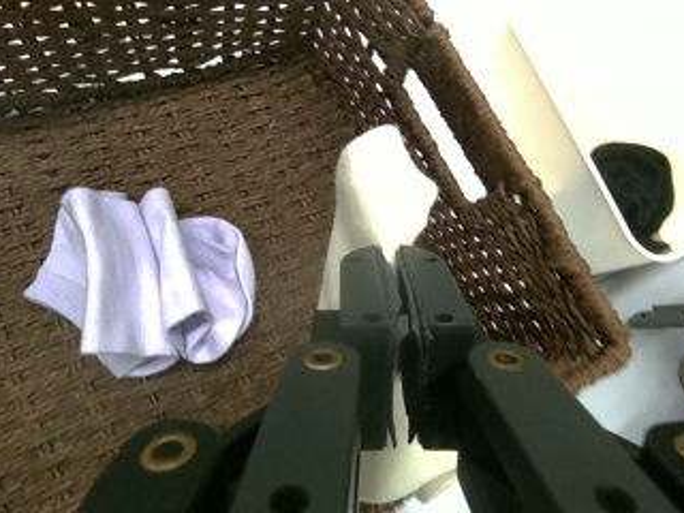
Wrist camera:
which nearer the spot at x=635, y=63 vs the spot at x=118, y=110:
the spot at x=118, y=110
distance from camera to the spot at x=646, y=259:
27.5 cm
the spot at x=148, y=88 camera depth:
29.3 cm
